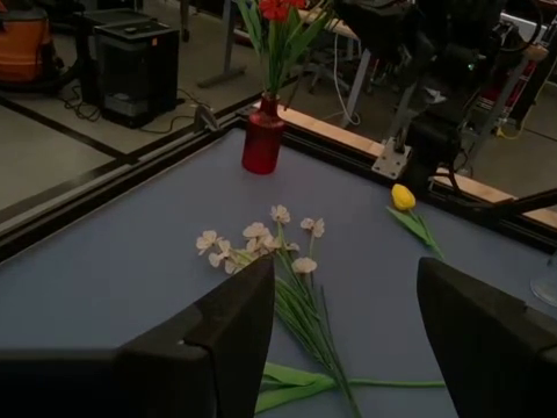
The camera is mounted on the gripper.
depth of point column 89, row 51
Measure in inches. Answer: Roughly 91.8 in.
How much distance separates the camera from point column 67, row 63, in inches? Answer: That's 108.2 in.
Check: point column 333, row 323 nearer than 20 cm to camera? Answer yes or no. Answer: no
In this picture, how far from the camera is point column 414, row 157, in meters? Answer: Looks like 0.651 m.
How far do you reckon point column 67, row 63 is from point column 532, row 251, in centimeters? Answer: I get 305.3 cm.
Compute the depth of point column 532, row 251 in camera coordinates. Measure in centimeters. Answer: The camera is 60.2 cm from point column 532, row 251.
